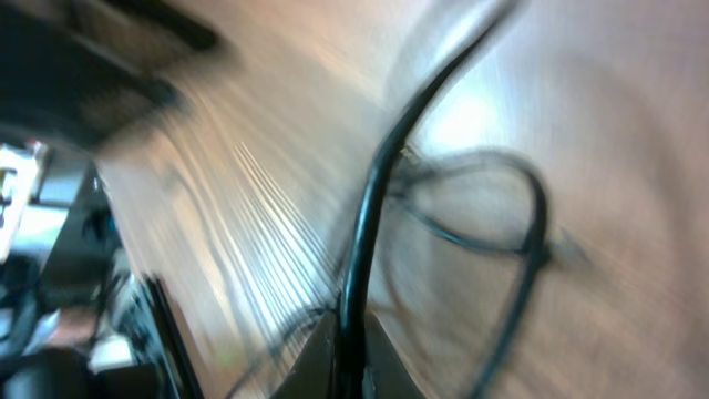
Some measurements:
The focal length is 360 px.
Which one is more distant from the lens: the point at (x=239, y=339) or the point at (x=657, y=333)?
the point at (x=239, y=339)
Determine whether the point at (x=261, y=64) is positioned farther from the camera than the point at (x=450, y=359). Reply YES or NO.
YES
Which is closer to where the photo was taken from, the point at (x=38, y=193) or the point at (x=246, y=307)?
the point at (x=246, y=307)
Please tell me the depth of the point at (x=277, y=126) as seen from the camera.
379 millimeters
